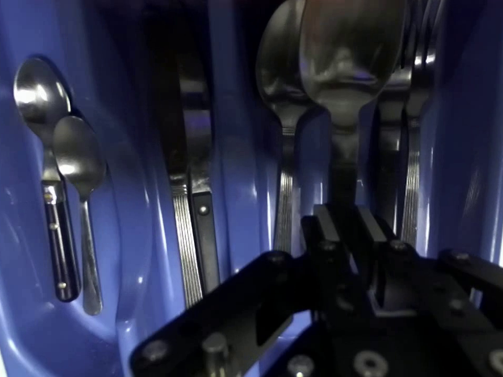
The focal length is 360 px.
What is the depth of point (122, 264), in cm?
22.5
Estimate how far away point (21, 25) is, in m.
0.198
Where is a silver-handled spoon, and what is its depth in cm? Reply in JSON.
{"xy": [80, 161], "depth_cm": 21.0}
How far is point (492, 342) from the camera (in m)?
0.075
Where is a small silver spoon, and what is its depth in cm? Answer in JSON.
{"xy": [351, 28], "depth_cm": 14.2}
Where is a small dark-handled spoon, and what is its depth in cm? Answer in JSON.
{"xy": [39, 90], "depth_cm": 20.0}
